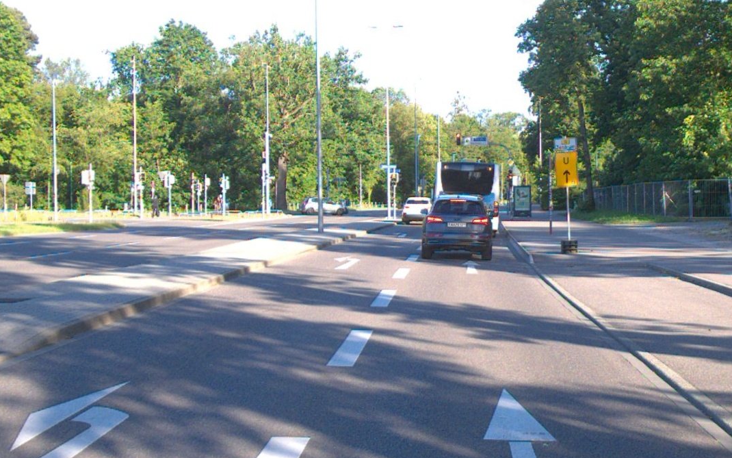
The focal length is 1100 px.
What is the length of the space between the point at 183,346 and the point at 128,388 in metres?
2.62

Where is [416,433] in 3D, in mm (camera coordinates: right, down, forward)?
(346, 1326, 7563)

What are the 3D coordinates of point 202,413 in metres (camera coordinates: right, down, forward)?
(-1.19, 1.29, 8.28)

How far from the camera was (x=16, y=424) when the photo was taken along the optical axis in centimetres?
801

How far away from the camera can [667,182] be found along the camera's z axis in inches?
2307

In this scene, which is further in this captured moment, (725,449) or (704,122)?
(704,122)

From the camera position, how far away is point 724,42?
206 feet

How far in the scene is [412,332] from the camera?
1334 cm

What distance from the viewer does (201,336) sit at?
1270 cm

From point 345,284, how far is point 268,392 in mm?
11548

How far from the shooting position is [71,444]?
23.8 ft

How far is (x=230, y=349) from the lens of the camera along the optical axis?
11755 mm

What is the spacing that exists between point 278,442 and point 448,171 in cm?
3584

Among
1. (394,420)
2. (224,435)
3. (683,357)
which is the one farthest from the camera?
(683,357)

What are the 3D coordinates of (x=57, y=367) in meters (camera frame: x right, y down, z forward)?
(-2.79, 1.20, 10.41)

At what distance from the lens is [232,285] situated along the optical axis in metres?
19.9

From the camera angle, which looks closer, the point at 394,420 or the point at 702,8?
the point at 394,420

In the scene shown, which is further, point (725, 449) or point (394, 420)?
point (394, 420)

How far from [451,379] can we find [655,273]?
1358cm

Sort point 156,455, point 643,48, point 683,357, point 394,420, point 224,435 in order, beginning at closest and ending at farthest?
1. point 156,455
2. point 224,435
3. point 394,420
4. point 683,357
5. point 643,48

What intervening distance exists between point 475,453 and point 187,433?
201cm

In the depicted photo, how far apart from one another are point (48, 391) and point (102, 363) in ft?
5.03

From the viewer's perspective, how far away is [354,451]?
276 inches
